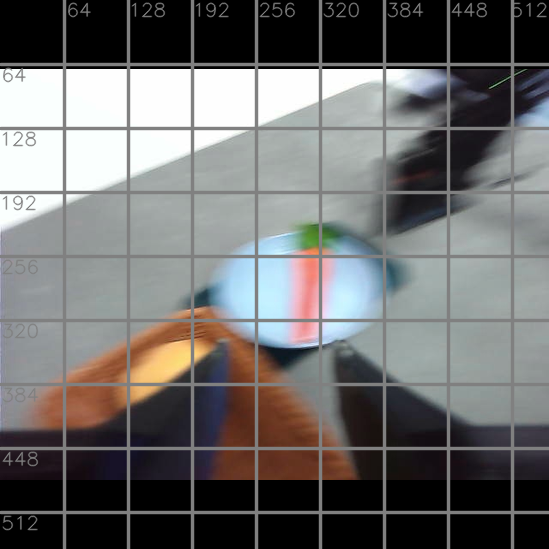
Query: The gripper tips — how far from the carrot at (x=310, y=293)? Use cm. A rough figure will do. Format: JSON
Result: {"result_cm": 38}
